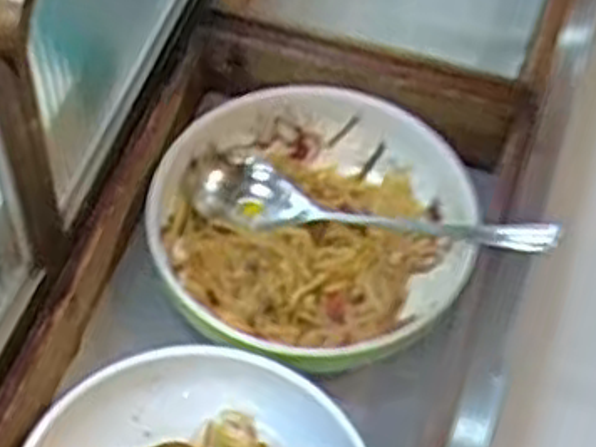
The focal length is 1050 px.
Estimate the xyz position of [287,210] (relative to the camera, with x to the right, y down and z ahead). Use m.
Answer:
(-0.009, -0.011, 0.856)

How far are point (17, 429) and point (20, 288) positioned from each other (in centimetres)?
9.9

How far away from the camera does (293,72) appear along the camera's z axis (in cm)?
90.6

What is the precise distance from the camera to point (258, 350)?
73.0 cm

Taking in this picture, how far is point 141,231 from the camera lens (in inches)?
31.94

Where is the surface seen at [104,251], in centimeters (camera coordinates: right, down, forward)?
(-14.6, 2.1, 78.7)

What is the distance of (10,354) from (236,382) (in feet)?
0.523

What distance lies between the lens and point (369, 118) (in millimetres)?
879

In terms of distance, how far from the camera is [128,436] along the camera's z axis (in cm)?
75.1

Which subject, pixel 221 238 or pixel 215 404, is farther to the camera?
pixel 221 238

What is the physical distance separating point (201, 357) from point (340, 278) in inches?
5.94

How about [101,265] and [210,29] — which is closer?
[101,265]

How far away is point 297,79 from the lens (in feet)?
2.978

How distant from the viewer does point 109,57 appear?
2.581 feet

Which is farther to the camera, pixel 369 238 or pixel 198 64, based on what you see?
pixel 198 64

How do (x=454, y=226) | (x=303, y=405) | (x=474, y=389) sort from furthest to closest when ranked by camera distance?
(x=474, y=389)
(x=454, y=226)
(x=303, y=405)

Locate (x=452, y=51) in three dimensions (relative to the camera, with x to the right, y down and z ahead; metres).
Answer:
(0.147, -0.163, 1.030)

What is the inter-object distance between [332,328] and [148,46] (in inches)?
10.32

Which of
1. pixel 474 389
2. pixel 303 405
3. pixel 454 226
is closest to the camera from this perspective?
pixel 303 405

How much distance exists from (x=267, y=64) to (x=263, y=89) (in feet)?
0.080

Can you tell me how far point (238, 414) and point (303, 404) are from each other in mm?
48

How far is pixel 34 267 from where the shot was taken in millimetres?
734
